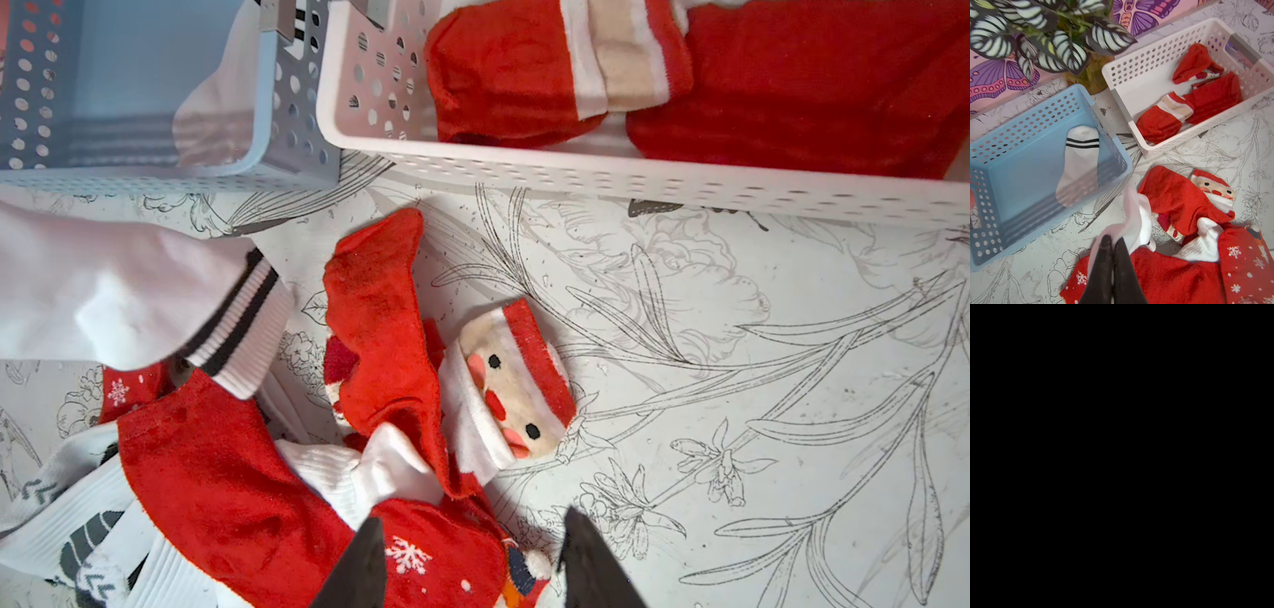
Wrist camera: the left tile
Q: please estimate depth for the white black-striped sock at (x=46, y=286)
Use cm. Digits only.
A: 17.2
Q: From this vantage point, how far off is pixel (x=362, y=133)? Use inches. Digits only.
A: 8.9
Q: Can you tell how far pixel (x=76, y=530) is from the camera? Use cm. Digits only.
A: 30.4
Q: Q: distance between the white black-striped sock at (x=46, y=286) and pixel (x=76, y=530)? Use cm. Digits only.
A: 22.1
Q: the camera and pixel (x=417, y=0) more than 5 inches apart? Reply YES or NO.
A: YES.
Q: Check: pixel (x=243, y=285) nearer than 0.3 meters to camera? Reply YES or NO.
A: YES.
